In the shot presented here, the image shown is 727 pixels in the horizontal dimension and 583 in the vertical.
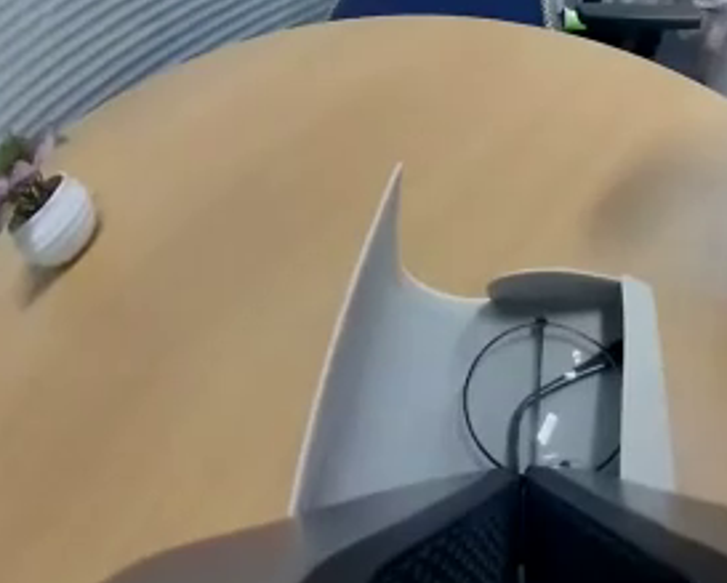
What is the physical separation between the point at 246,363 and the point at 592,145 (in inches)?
8.06

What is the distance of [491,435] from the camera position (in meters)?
0.124

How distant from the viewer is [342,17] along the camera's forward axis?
677 millimetres

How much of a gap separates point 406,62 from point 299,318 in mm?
246

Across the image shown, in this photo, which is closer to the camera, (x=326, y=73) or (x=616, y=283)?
(x=616, y=283)

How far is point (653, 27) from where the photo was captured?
0.537m

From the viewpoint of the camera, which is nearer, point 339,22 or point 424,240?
point 424,240

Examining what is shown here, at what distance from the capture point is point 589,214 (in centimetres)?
16.0

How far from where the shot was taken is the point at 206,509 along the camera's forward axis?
0.144 meters

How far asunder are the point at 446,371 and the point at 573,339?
4.8 centimetres

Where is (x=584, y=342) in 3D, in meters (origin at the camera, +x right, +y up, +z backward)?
(0.077, -0.019, -0.127)

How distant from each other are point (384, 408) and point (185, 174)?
241 mm

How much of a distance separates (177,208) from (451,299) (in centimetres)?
20.0

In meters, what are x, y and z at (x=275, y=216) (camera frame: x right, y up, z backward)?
(-0.049, 0.040, -0.229)

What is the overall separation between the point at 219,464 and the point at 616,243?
18.3 cm

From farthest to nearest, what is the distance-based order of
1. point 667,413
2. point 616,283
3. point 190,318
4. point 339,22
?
point 339,22
point 190,318
point 616,283
point 667,413

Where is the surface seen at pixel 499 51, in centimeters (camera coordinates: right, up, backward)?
(9.8, 19.9, -28.5)

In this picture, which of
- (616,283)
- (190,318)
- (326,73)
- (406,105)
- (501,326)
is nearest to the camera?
(616,283)

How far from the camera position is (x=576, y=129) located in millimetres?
199

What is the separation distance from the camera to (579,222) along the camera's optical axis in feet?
0.523

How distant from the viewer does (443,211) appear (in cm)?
19.0

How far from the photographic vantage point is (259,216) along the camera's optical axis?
233 millimetres

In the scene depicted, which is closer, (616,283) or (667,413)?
(667,413)
